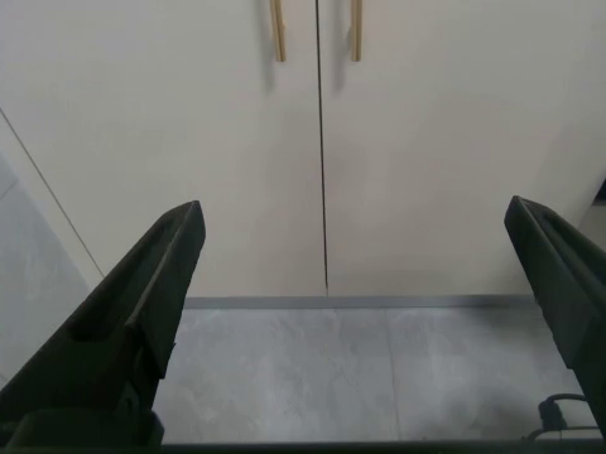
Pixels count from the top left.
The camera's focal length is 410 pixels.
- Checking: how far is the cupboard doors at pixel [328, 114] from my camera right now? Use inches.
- 20.1 in
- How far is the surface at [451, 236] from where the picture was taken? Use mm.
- 654 mm
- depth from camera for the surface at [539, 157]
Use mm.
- 541 mm
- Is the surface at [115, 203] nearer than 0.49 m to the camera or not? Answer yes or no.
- No
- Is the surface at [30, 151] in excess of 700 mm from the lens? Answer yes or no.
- No
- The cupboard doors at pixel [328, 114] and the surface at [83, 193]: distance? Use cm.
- 37.1 cm
